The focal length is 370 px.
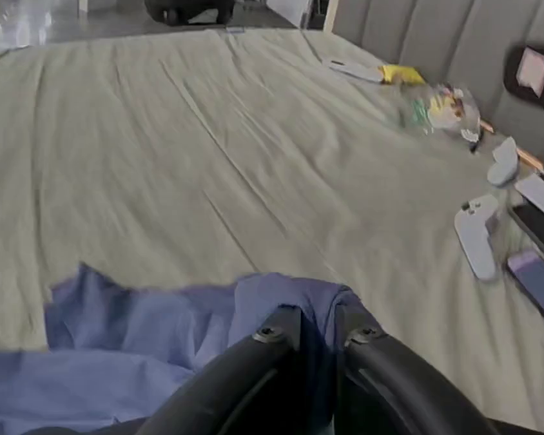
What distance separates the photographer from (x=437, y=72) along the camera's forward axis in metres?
0.796

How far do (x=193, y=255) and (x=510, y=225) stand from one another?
44.9cm

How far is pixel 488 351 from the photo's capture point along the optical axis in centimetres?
31.9

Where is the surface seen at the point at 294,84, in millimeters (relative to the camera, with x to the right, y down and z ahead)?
(43, -274, 724)

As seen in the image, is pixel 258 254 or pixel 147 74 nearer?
pixel 258 254

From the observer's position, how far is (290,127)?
0.588m

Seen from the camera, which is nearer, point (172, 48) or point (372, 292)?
point (372, 292)

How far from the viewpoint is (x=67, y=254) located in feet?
1.105

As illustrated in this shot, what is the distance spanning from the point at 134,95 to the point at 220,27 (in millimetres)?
2389

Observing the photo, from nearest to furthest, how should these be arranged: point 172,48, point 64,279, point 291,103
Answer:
point 64,279 → point 291,103 → point 172,48

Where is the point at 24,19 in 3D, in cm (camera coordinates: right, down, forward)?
(-220.0, -155.1, 238.9)

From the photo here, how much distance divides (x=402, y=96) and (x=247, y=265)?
58.3cm

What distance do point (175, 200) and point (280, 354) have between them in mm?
358

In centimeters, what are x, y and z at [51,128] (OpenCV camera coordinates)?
(-33.3, -11.7, 48.1)

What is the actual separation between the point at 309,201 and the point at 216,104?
0.895ft

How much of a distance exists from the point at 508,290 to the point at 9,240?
562 mm

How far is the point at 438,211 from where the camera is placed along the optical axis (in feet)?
1.582

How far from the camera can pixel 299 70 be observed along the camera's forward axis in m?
0.784

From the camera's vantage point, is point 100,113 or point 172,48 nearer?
point 100,113

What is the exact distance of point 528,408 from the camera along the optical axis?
0.269 metres

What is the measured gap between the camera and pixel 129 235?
0.372 meters

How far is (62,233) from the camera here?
0.353m

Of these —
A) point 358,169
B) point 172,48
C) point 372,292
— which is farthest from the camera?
point 172,48
